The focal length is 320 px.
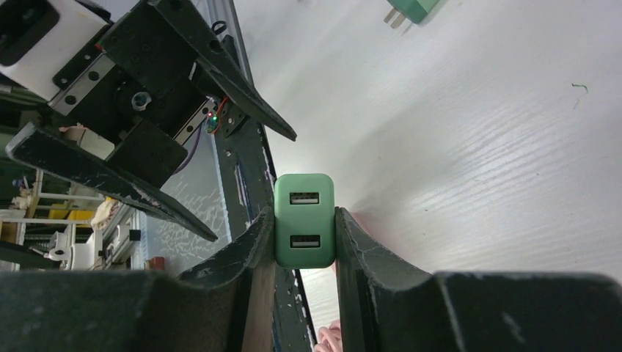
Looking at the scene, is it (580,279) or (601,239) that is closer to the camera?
(580,279)

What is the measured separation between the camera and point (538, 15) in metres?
0.235

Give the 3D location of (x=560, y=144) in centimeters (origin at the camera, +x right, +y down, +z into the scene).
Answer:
(17.2, -2.3, 21.5)

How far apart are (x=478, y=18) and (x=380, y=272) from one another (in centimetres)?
27.8

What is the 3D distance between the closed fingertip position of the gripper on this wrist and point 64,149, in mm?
148

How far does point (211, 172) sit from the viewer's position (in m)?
0.558

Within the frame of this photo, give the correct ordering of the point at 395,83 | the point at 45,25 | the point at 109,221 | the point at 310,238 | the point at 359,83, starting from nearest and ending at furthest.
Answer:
1. the point at 310,238
2. the point at 45,25
3. the point at 395,83
4. the point at 359,83
5. the point at 109,221

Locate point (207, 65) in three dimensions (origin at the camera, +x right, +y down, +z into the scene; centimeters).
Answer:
(-7.0, -7.7, 21.7)

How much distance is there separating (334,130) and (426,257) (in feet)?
0.564

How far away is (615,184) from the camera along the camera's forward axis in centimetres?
19.3

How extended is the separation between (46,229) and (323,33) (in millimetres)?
4508

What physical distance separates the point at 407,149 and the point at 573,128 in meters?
0.121

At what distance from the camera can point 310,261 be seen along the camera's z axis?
131 millimetres

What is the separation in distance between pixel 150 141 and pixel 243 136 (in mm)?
269

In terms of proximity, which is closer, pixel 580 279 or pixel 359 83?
pixel 580 279

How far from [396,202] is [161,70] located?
0.222 metres

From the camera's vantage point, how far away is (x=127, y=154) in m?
0.224

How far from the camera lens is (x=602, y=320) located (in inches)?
1.22

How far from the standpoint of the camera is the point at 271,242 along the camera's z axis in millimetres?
102

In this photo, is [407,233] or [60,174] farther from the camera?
[407,233]

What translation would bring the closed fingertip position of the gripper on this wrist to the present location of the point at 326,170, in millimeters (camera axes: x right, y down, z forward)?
(22, -24, 217)

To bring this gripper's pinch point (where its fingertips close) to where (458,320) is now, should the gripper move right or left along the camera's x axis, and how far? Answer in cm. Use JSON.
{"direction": "right", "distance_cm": 1.6}

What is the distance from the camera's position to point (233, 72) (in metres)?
0.217

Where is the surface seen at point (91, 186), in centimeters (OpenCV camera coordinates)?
(-13.5, 0.6, 19.4)

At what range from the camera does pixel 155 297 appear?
0.116 feet

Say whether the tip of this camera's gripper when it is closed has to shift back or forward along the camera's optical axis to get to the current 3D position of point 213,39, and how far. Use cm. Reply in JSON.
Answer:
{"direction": "forward", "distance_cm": 6.3}

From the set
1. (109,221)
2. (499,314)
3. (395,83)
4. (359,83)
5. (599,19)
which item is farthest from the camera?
(109,221)
